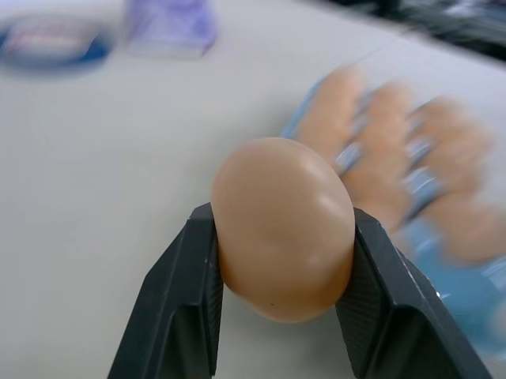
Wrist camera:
Check whether the egg located at [281, 205] measures more than 1.8 in from side to side.
no
Camera distance of the egg located at [281, 205] in inches? Roughly is fine. Just the number.
3
